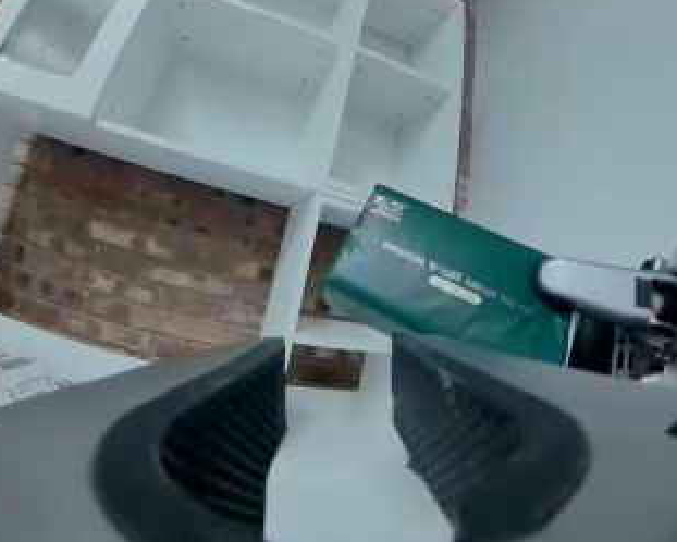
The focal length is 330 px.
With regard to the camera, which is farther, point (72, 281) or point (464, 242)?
point (72, 281)

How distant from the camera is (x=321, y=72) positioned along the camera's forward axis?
68.4cm

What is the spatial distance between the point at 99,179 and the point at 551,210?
1.178 metres

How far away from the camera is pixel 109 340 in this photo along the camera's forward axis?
728mm

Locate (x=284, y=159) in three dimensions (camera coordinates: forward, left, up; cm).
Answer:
(78.6, 13.9, 27.6)

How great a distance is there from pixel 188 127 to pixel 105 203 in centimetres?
28.2

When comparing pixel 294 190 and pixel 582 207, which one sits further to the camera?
pixel 582 207

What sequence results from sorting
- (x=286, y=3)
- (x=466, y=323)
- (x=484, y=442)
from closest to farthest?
(x=484, y=442) < (x=466, y=323) < (x=286, y=3)

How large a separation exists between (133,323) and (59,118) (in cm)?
49.7

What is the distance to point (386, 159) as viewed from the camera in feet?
2.931

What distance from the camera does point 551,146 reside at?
789 mm

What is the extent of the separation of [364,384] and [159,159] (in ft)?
2.305

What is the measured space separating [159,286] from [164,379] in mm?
782

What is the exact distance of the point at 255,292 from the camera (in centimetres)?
84.8

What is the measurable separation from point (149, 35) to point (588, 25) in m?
1.172

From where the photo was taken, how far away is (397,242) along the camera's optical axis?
208 mm

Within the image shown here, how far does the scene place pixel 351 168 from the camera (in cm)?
85.8

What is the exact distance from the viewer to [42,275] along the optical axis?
656 mm

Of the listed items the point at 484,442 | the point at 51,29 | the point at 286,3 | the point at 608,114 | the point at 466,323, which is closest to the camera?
the point at 484,442

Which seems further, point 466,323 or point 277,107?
point 277,107

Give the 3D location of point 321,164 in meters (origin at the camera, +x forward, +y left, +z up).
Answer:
(0.570, 0.032, 0.191)

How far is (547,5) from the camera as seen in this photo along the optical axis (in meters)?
0.760

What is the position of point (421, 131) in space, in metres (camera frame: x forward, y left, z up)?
(0.787, -0.220, 0.357)
